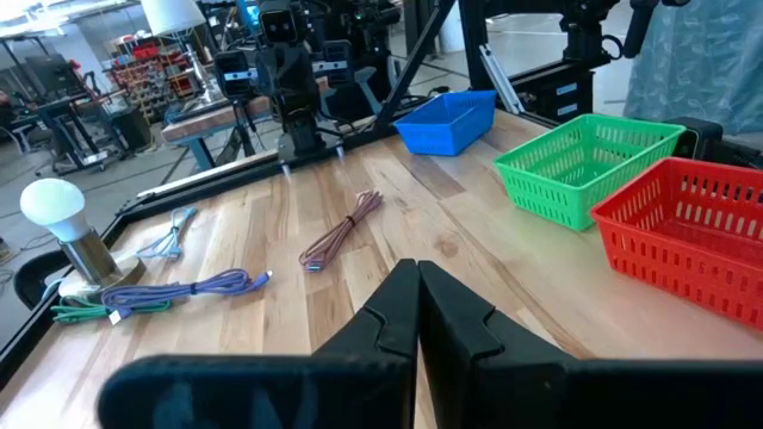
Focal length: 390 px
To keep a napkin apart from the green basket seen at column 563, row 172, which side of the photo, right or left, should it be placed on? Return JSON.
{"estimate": "left"}
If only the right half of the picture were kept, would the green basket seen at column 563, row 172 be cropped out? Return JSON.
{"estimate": "no"}
